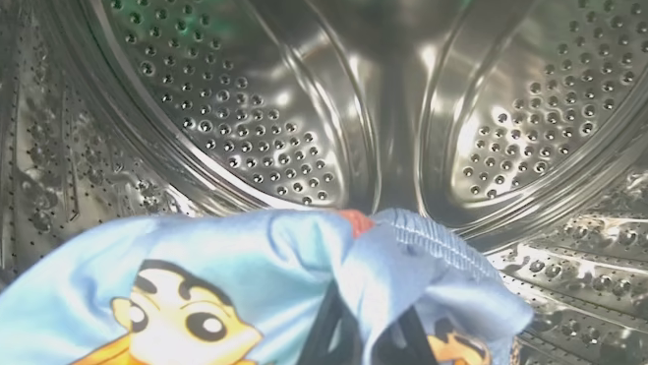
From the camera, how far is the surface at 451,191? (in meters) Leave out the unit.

0.438

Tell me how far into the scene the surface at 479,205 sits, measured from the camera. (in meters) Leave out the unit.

0.439

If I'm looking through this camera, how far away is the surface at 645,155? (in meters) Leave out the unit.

0.363

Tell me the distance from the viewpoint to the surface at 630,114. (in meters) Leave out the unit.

0.373

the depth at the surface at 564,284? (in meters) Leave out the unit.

0.365

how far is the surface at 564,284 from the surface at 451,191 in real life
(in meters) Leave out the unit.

0.127

